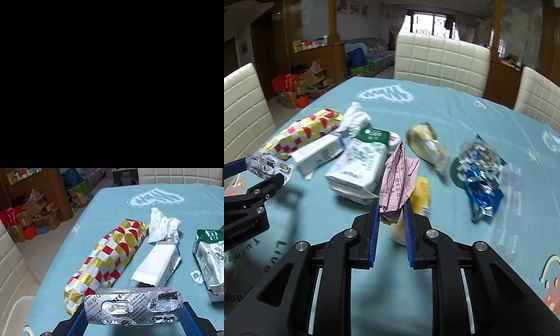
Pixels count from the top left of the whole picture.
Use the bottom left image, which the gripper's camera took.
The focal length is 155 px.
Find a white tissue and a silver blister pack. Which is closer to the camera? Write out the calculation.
White tissue: at (162, 224), depth ≈ 25.5 cm
Silver blister pack: at (134, 306), depth ≈ 10.9 cm
Comparison: 10.9 < 25.5
Answer: silver blister pack
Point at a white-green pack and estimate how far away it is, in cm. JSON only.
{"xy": [220, 259], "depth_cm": 17.5}
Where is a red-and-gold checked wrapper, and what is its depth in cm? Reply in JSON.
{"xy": [106, 259], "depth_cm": 19.3}
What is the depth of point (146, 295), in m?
0.110
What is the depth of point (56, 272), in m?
0.239
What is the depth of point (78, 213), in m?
2.235
